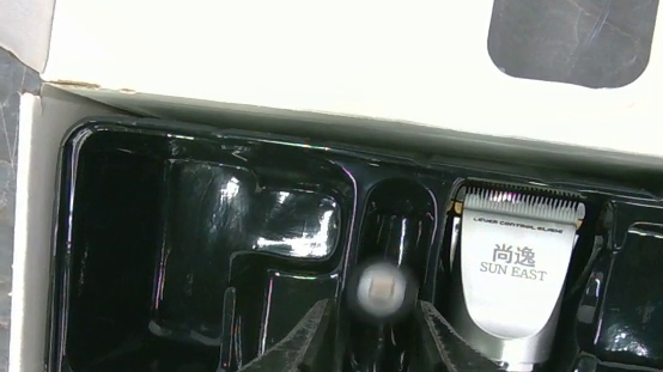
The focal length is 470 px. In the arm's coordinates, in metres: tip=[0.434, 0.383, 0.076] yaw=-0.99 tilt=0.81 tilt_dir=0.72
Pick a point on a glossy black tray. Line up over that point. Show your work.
Glossy black tray: pixel (204, 238)
Spot straight below the gripper: (377, 308)
Gap right in the image ~ -0.084 m
Gap up in the image ~ 0.022 m
Image right, in the arm's axes = (cos(yaw), sin(yaw)) = (cos(-0.99), sin(-0.99)) = (0.549, -0.836)
Image up, in the arm's axes = (-sin(yaw), cos(yaw)) = (0.836, 0.549)
Move = gap right * image right + gap up * image up = -0.084 * (0.549, -0.836) + 0.022 * (0.836, 0.549) = (-0.028, 0.082) m
New position = tip + move = (0.434, 0.383) + (-0.028, 0.082) = (0.406, 0.465) m
Distance to move = sqrt((-0.028)**2 + 0.082**2) = 0.087 m
Lined up before moving (within 0.02 m)? 0.087 >= 0.02, so no
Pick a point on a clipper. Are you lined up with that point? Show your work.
Clipper: pixel (515, 244)
Spot straight below the gripper: (377, 308)
Gap right in the image ~ 0.045 m
Gap up in the image ~ 0.021 m
Image right, in the arm's axes = (cos(yaw), sin(yaw)) = (cos(-0.99), sin(-0.99)) = (0.549, -0.836)
Image up, in the arm's axes = (-sin(yaw), cos(yaw)) = (0.836, 0.549)
Move = gap right * image right + gap up * image up = 0.045 * (0.549, -0.836) + 0.021 * (0.836, 0.549) = (0.042, -0.026) m
New position = tip + move = (0.434, 0.383) + (0.042, -0.026) = (0.476, 0.357) m
Distance to move = sqrt(0.042**2 + (-0.026)**2) = 0.049 m
Lined up (within 0.02 m)? 0.049 >= 0.02, so no
